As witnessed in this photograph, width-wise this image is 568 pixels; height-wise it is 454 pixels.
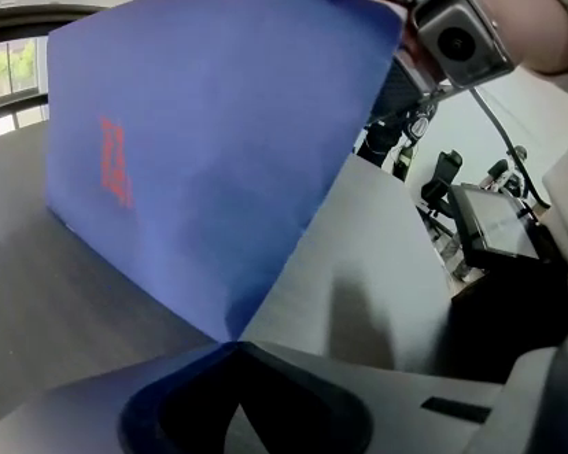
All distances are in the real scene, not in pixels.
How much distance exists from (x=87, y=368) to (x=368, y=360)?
0.646 feet

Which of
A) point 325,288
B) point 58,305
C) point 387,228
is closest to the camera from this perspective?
point 58,305

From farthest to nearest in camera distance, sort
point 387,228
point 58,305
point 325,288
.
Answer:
point 387,228 > point 325,288 > point 58,305

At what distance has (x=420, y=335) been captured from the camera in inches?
7.45

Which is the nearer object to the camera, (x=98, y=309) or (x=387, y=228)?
(x=98, y=309)

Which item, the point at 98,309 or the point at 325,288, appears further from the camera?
the point at 325,288

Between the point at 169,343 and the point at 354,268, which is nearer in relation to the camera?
the point at 169,343

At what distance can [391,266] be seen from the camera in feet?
0.83

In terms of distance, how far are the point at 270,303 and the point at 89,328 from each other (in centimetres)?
12.6

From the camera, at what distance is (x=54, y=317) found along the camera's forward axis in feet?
0.23

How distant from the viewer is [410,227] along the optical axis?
0.38 meters

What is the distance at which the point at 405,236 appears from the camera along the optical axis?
335mm

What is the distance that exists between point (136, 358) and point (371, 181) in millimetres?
538

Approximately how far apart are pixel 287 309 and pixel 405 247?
24.1 centimetres

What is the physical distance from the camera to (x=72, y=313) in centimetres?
8.1

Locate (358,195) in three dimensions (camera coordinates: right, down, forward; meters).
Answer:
(0.138, -0.058, 0.382)

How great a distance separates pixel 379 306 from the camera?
0.639ft

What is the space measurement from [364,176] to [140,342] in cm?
53.8

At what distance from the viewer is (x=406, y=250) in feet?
0.99

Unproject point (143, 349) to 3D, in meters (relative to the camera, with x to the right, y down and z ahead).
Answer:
(-0.082, 0.075, 0.094)

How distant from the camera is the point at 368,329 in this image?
16.9 centimetres

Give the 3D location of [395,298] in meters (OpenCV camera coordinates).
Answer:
(0.125, 0.075, 0.214)

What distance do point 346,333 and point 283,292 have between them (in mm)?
62
